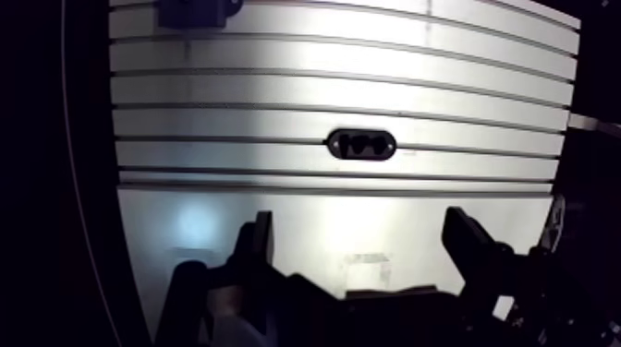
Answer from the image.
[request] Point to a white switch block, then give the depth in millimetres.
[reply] Not visible.
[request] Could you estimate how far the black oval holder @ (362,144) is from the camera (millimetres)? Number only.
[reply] 502
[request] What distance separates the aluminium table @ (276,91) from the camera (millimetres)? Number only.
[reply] 488
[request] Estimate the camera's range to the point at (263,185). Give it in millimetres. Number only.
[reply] 540
